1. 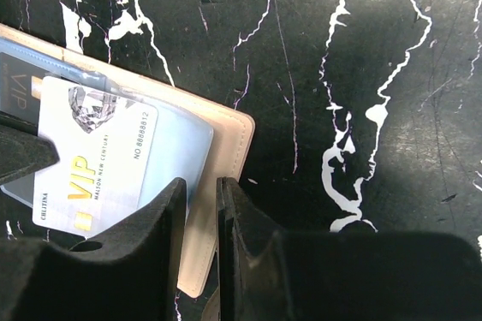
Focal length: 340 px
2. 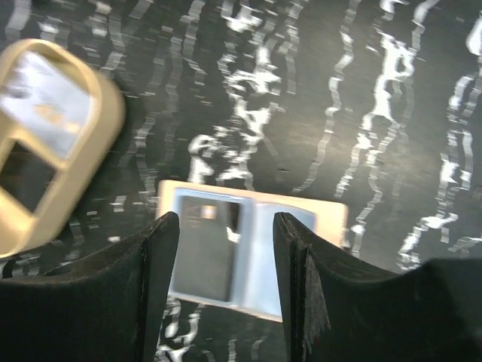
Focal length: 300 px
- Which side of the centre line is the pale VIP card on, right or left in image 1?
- Left
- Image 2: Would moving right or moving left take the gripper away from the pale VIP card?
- Right
